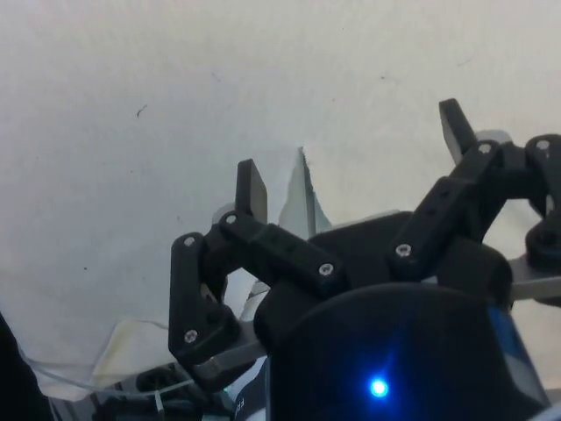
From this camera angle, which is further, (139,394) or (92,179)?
(139,394)

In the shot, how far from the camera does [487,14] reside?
456mm

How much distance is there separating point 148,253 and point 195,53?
0.772 feet

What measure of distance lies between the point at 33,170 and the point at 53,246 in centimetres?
9.5

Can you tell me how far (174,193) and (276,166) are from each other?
110 mm

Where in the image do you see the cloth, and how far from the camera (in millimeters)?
(303, 183), 548 millimeters

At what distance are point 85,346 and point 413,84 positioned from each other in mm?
502

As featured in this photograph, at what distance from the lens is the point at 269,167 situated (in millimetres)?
537

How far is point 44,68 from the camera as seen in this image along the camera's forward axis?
472 millimetres

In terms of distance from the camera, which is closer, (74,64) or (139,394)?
(74,64)

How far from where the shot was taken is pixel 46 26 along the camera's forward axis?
0.452 m

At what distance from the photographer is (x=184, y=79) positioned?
18.95 inches

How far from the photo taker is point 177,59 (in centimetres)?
47.1

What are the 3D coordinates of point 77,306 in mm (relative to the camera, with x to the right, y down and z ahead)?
(-244, 104, 641)

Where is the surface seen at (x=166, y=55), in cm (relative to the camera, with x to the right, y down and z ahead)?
(-10.1, -14.3, 46.9)

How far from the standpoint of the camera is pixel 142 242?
58.8cm

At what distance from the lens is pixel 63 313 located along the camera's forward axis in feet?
2.123

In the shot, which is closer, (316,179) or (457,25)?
(457,25)
